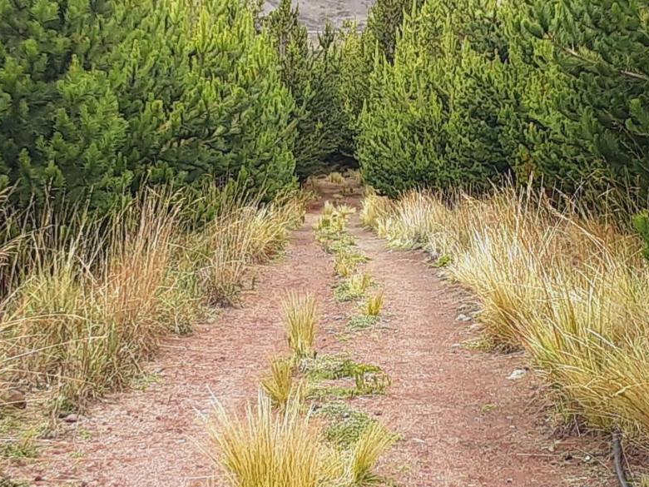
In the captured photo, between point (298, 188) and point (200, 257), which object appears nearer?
point (200, 257)

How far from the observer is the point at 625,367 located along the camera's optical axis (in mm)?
4541

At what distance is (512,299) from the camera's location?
288 inches

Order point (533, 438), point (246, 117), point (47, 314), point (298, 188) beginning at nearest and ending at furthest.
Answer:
1. point (533, 438)
2. point (47, 314)
3. point (246, 117)
4. point (298, 188)

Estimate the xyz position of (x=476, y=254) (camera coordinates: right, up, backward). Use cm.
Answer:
(172, -12, -1004)

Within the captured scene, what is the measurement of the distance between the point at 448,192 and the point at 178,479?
44.2 feet

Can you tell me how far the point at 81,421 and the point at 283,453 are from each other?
2.06 metres

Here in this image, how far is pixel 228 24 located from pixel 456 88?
4.21 meters

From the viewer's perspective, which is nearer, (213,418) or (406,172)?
(213,418)

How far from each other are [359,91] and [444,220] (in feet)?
57.4

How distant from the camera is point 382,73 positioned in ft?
83.7

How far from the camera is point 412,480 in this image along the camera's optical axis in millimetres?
4440

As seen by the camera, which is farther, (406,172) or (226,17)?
(406,172)

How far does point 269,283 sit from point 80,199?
15.4ft

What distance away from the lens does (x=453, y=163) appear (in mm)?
15726

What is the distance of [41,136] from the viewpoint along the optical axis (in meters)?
6.99

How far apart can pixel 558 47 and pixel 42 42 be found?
406cm

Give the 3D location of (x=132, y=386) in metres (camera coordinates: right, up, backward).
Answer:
(-1.33, -1.00, -6.27)

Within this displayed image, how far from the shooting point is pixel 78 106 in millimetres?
7251

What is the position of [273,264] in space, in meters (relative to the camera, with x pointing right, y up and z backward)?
(-0.79, -0.33, -14.01)

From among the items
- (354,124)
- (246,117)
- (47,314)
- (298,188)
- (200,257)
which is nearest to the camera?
(47,314)

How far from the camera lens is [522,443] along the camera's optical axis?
4.97 meters

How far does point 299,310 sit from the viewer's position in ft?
25.2
